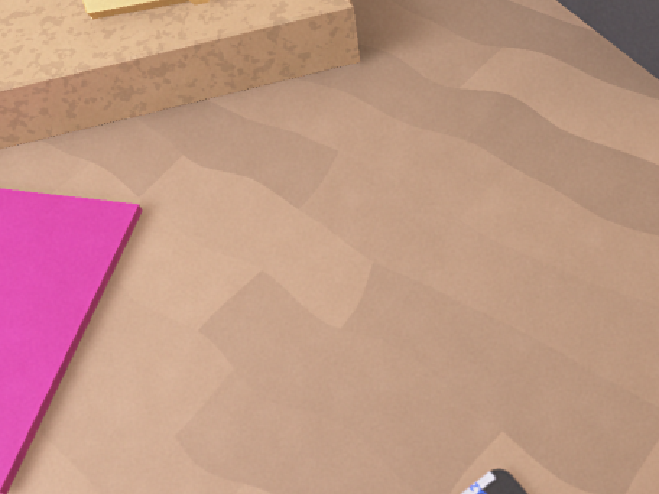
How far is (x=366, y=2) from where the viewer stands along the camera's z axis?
0.239 meters

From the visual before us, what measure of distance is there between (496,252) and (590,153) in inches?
1.63

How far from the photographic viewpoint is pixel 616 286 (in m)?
0.165

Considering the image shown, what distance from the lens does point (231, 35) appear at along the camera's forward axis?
203mm

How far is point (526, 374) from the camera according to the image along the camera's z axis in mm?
156

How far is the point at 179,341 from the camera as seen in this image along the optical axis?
172 mm

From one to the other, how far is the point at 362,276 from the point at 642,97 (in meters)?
0.097

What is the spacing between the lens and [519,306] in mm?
166

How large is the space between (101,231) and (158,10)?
72 mm

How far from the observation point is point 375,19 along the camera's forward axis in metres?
0.233

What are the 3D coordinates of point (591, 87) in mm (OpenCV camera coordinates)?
(76, -46, 203)

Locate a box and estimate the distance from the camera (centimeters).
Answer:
[142, 59], 20.4 centimeters

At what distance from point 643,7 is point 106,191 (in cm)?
16.0

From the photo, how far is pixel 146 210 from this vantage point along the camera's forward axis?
7.80 inches

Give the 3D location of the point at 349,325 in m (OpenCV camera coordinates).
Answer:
(0.005, 0.019, 0.169)
